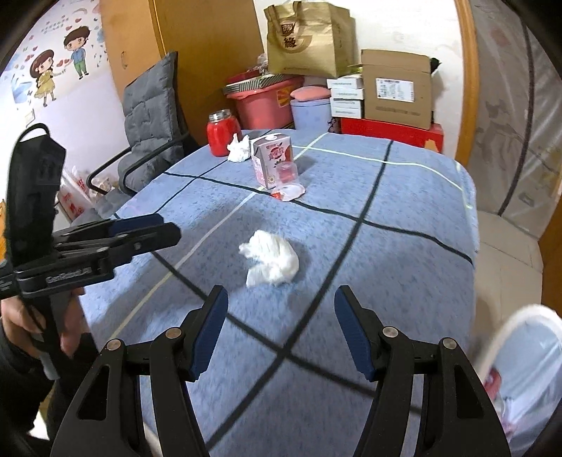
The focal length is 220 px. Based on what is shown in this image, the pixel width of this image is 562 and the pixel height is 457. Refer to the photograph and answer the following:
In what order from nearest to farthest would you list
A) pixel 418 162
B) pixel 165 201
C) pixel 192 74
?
1. pixel 418 162
2. pixel 165 201
3. pixel 192 74

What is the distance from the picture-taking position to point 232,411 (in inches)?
4.54

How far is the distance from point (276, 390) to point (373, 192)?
0.845ft

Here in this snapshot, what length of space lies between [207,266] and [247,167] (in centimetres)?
23.2

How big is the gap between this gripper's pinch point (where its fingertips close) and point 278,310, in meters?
0.054

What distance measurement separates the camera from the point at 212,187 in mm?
353

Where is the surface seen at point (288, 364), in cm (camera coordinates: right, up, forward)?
(0.7, -9.4, 14.1)

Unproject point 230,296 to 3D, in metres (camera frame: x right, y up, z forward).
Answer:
(-0.045, -0.056, 0.193)

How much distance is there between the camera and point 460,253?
0.570ft

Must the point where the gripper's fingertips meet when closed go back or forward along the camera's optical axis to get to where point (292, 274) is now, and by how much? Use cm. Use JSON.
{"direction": "forward", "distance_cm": 5.3}

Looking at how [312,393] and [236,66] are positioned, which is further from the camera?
[236,66]

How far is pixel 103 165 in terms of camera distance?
2.253ft

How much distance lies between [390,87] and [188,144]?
69.6 cm

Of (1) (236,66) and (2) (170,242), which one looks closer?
(2) (170,242)

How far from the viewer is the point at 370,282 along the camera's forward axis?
7.00 inches

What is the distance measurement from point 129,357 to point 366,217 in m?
0.250

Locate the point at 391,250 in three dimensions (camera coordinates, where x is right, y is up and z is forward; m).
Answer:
(0.113, -0.014, 0.196)

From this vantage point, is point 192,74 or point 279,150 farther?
point 192,74

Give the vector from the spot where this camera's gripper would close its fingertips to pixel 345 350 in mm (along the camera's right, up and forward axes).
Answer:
(48, -48, 10)

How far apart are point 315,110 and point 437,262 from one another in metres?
0.759

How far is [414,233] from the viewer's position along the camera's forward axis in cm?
20.4

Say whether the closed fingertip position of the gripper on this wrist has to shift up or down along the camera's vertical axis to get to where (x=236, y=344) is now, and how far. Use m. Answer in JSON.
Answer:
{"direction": "down", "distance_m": 0.051}

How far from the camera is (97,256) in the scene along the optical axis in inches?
3.62

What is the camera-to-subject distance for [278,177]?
1.023 feet

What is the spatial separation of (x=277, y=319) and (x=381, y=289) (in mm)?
94

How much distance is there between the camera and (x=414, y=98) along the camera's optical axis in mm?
499

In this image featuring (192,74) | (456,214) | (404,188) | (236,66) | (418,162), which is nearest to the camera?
(456,214)
